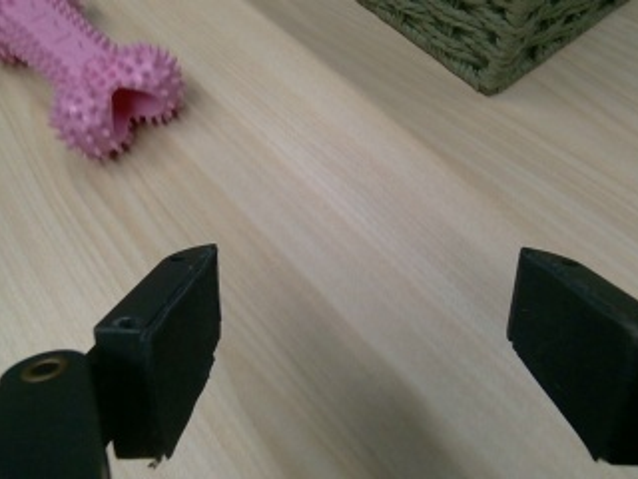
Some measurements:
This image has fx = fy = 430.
How far apart are point column 477, row 148 and point column 176, row 280 in real space, point to point? Report lengths in centimetres. Leave out the unit.
15.0
Give me the direct distance from point column 615, row 160 to point column 623, row 286. Report lengths in centimetres. Leave out the unit.
5.7
Which is farther away in this picture, point column 365, row 56 or point column 623, row 286?
point column 365, row 56
Point column 533, row 398 — depth? Report lengths in centimetres. Leave out the unit.
14.3
